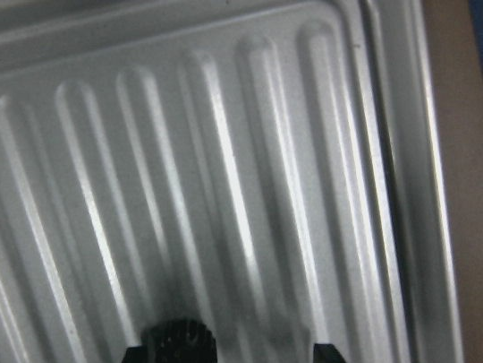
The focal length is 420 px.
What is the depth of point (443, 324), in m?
0.15
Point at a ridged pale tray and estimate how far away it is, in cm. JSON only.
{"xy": [269, 178], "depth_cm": 14.3}
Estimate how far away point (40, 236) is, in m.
0.14
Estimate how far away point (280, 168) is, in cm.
14.3
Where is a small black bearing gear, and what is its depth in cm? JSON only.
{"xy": [184, 353], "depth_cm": 14.5}
